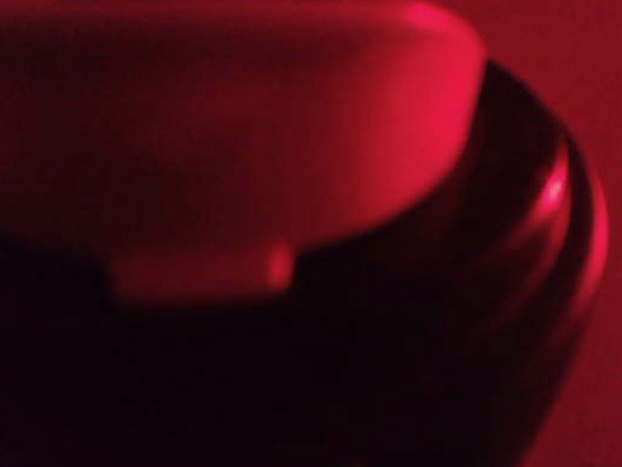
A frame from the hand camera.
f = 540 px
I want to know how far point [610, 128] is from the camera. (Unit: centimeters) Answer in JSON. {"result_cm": 40.4}
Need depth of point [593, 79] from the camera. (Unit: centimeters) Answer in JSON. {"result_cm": 46.4}
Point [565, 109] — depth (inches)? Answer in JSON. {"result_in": 17.0}
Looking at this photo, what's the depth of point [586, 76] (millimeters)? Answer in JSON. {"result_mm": 469}
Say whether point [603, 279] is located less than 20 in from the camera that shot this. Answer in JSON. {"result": true}
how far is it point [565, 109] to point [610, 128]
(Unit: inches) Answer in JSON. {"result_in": 1.6}
